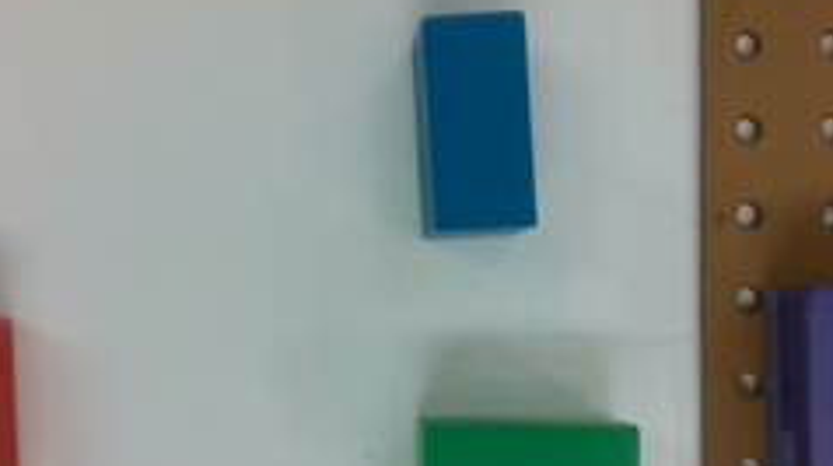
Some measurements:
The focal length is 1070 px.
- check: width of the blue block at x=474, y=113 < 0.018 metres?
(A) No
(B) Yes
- (A) No
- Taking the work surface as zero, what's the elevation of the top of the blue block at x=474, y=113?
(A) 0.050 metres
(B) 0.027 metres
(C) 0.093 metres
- (B) 0.027 metres
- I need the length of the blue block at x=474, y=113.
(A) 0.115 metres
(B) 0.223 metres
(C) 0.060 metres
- (C) 0.060 metres
